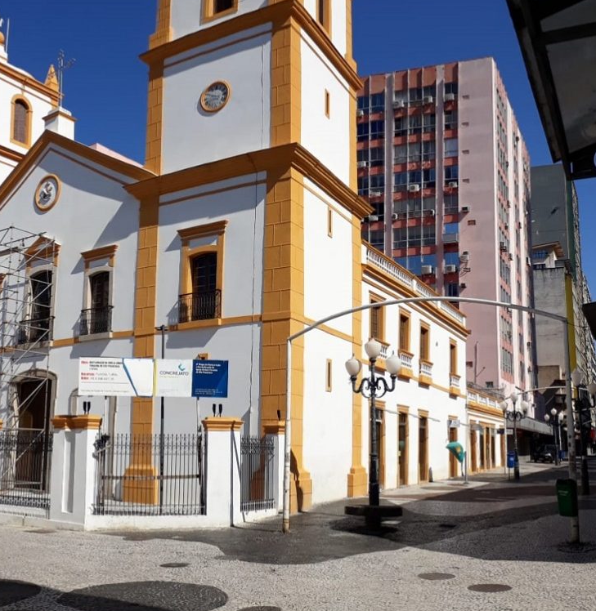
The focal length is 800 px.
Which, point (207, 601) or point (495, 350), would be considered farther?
point (495, 350)

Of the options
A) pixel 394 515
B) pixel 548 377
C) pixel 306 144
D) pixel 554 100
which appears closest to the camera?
pixel 554 100

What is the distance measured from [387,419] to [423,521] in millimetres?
10862

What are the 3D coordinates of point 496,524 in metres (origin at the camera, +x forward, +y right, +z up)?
(17.95, 4.33, -4.78)

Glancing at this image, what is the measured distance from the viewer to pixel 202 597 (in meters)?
10.0

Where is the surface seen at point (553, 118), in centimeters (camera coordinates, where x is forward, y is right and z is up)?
(473, 150, 110)

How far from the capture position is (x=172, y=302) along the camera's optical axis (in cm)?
2330

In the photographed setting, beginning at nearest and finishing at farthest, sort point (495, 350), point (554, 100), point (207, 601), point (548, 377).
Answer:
point (554, 100)
point (207, 601)
point (495, 350)
point (548, 377)

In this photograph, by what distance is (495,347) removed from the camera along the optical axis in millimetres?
56505

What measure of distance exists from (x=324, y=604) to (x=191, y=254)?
48.8 ft

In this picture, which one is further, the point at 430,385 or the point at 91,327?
the point at 430,385

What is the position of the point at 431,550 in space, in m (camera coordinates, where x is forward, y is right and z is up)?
(14.12, 2.29, -4.22)

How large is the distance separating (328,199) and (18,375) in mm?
12227

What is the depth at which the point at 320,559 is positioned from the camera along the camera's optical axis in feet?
43.4

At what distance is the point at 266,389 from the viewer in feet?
68.8

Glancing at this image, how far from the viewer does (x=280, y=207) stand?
71.4ft

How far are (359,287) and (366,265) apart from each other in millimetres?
1383

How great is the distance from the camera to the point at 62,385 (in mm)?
25766

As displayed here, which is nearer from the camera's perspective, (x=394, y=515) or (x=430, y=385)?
(x=394, y=515)

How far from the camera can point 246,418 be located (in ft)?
69.7

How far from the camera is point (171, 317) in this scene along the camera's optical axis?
23244 mm

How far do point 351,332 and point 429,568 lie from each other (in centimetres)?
1355

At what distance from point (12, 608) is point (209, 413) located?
1263 cm
